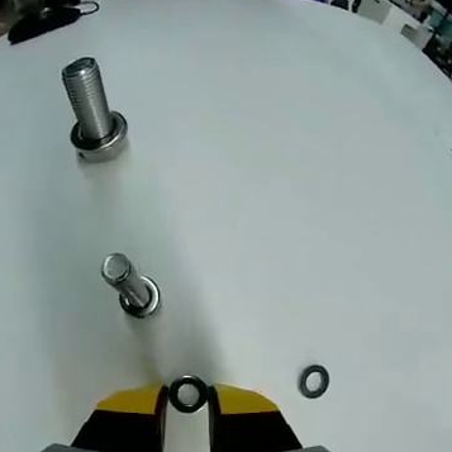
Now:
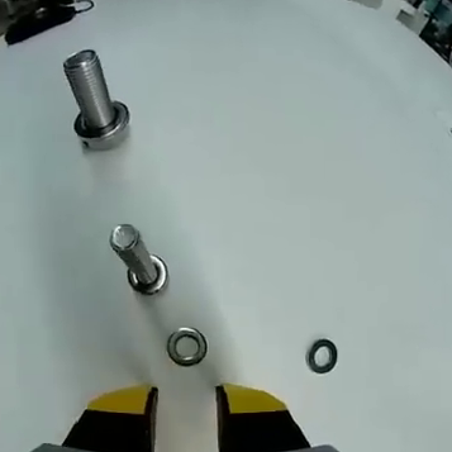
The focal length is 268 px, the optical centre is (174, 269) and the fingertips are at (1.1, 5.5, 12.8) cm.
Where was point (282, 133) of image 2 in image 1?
[284, 152]
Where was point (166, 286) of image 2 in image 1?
[159, 307]
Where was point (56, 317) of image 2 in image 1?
[45, 333]
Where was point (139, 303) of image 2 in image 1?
[131, 325]
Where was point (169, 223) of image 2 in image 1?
[163, 242]
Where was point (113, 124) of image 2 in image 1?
[110, 136]
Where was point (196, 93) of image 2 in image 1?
[198, 105]
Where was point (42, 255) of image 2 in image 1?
[33, 268]
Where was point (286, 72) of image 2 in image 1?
[290, 88]
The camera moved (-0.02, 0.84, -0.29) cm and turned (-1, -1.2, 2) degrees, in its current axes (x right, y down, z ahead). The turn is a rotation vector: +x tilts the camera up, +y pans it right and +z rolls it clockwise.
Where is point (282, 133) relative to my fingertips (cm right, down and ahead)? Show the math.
Same point in image 1: (284, 152)
Lens distortion: too large to triangulate
Depth ≈ 16.5 cm
Right of the camera ≈ 7.9 cm
Down from the camera ≈ -9.9 cm
Offset = (right, down, depth) − fingertips = (7.9, -9.9, 16.5) − (1.1, 5.5, 12.8) = (6.8, -15.4, 3.7) cm
Is that point where the fingertips would close? no
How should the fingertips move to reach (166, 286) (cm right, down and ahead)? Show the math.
Same point in image 1: (159, 307)
Lens distortion: small
With the camera's turn undone = (159, 307) rotated by (1, 1.2, -2) degrees = (166, 303)
Parallax in y = 303 − 286 = 17 px
Pixels from centre = 303 − 269 = 34 px
Depth = (focal length × move down − pixels from centre × move ahead) / parallax = (268 × 0.84 − 34 × (-0.29)) / 17 = (225.12 − (-9.86)) / 17 = 234.98 / 17 = 13.8 cm
Right of the camera = (x − centre x) × depth / focal length = (166 − 174) × 13.8 / 268 = -0.4 cm
Down from the camera = (y − centre y) × depth / focal length = (286 − 269) × 13.8 / 268 = 0.9 cm
Offset = (right, down, depth) − fingertips = (-0.4, 0.9, 13.8) − (1.1, 5.5, 12.8) = (-1.5, -4.6, 1.0) cm
Is that point where the fingertips would close? no
